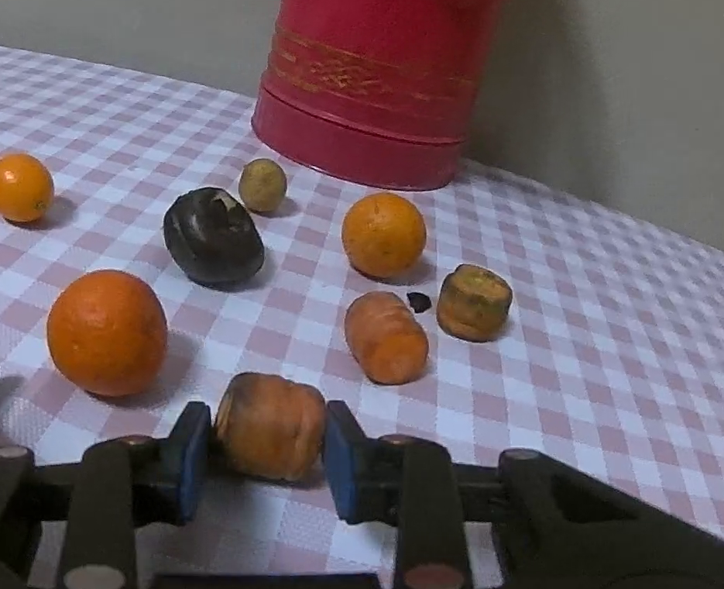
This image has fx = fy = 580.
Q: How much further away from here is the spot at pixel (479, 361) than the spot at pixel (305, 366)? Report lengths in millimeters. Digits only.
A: 33
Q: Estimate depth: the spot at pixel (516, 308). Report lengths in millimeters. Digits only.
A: 289
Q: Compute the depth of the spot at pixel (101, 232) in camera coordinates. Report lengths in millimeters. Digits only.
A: 240
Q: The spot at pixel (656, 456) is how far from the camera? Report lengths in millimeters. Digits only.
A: 222
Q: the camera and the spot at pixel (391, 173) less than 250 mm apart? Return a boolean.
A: false
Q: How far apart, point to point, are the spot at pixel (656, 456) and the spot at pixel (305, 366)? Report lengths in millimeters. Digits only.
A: 157
